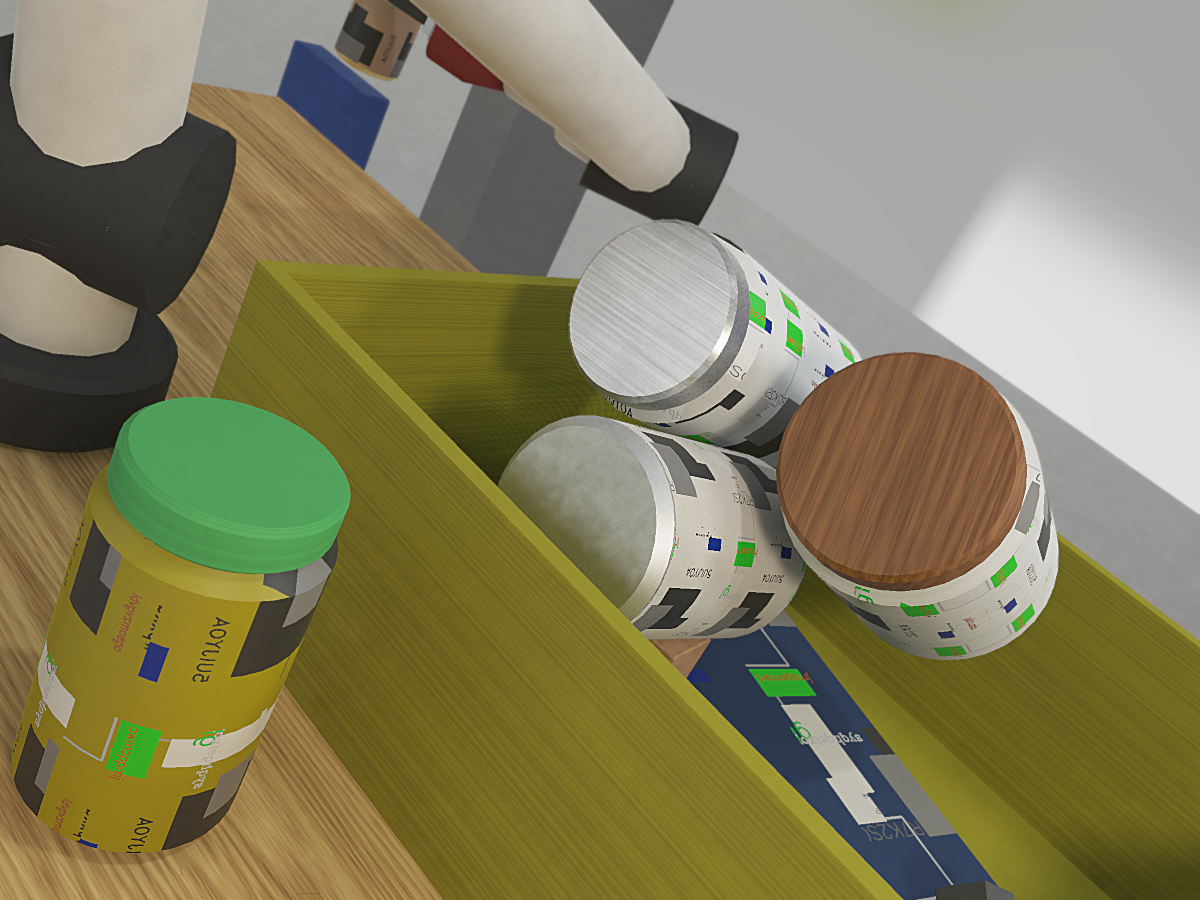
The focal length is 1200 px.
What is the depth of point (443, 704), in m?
0.37
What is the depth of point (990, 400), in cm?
38.6
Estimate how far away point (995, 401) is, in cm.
38.5
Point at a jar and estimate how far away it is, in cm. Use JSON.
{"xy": [177, 622], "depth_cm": 29.7}
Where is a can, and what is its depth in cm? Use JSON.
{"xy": [661, 525], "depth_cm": 37.2}
